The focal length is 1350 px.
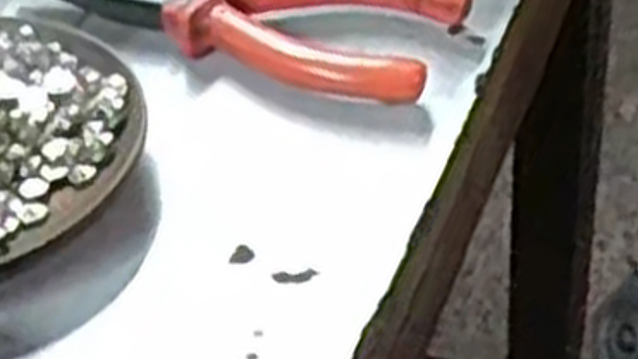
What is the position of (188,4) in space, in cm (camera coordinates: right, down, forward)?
(-3.9, -5.3, 40.6)

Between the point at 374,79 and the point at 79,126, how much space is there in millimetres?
84

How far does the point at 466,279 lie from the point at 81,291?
934 mm

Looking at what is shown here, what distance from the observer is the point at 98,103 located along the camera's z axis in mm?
370

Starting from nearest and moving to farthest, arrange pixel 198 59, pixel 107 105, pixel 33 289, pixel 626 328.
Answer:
pixel 626 328 → pixel 33 289 → pixel 107 105 → pixel 198 59

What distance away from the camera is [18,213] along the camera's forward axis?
0.345 metres

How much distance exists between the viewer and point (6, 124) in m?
0.360

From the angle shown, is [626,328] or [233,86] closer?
[626,328]

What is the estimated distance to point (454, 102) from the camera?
15.18 inches

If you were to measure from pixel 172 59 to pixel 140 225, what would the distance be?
0.254ft

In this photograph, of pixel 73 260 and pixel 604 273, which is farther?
pixel 604 273

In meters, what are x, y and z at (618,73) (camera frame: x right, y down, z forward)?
(0.331, -0.118, 1.503)

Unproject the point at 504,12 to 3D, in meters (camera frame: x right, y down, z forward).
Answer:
(0.057, -0.051, 0.417)

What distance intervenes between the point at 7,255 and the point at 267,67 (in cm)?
10.2

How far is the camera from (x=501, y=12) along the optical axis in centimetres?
41.7

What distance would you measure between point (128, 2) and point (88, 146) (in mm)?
75

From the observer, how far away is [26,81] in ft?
1.225

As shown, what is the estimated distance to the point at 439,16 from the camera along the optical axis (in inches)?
15.90

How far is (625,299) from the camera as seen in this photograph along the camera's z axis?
0.686 feet

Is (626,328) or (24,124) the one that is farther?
(24,124)

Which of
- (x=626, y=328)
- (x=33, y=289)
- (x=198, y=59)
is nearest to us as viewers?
(x=626, y=328)

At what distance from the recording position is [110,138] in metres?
0.363
